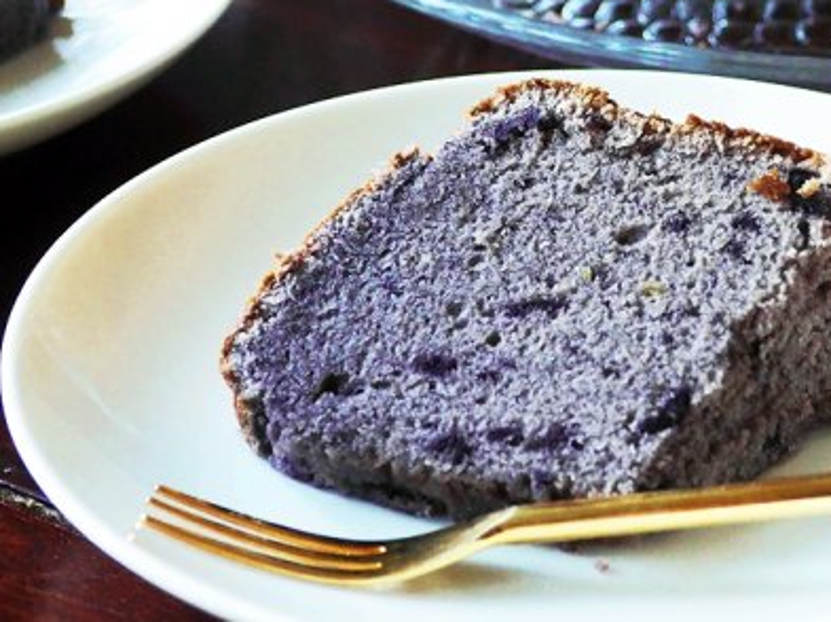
How long does the fork tines measure from end to end in centimeters? Roughly is fine. Answer in JSON. Answer: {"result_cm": 3}
Which sits closer to the camera, the purple cake slice at (x=565, y=309) or the glass cake stand, in this frame? Answer in JSON. Answer: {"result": "purple cake slice"}
